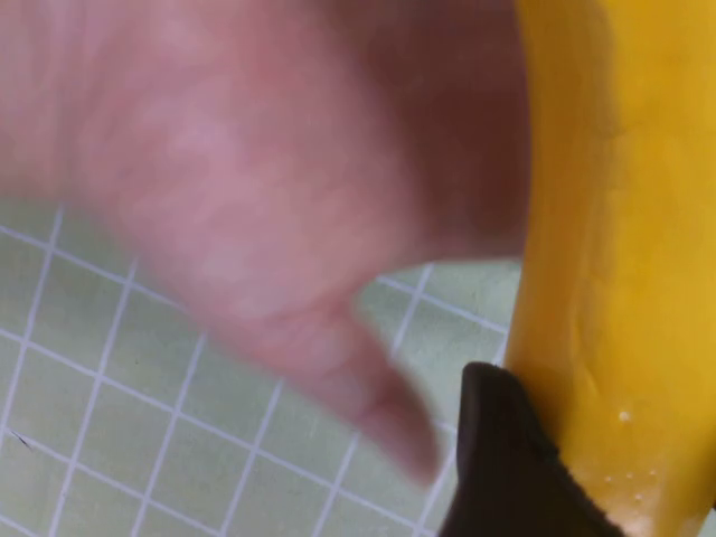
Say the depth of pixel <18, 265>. It's about 0.335 meters away.
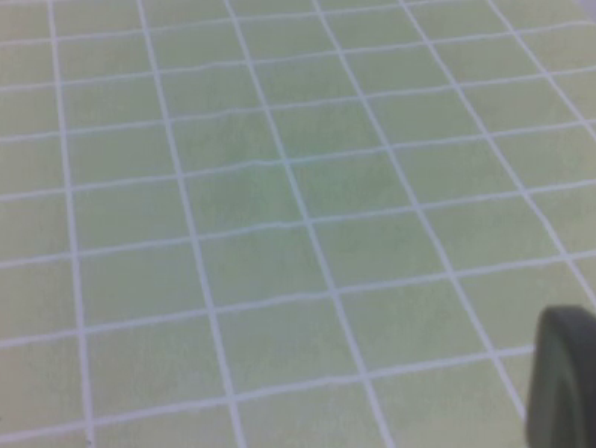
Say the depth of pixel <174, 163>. It's about 0.419 meters away.
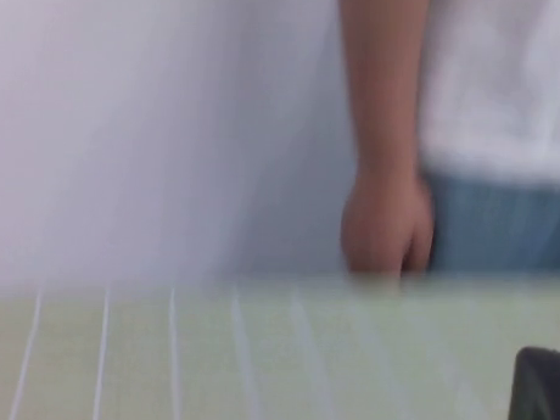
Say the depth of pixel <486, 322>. It's about 0.516 meters away.
